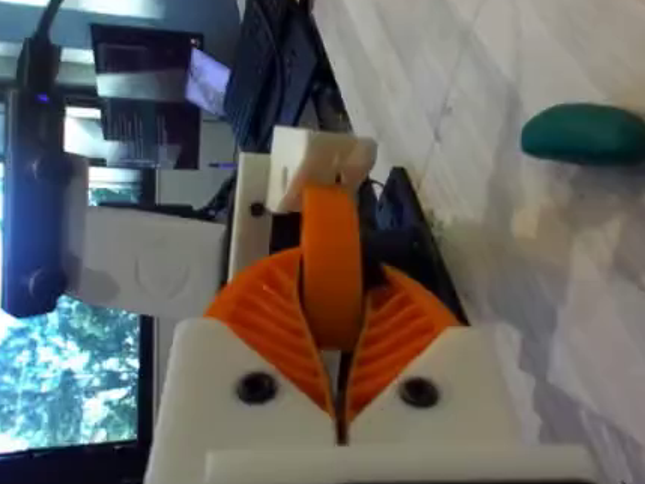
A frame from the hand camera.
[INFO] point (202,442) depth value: 12.1 centimetres
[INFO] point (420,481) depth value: 10.4 centimetres
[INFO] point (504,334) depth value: 38.0 centimetres
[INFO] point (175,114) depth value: 199.6 centimetres
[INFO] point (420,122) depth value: 50.6 centimetres
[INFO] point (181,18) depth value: 290.7 centimetres
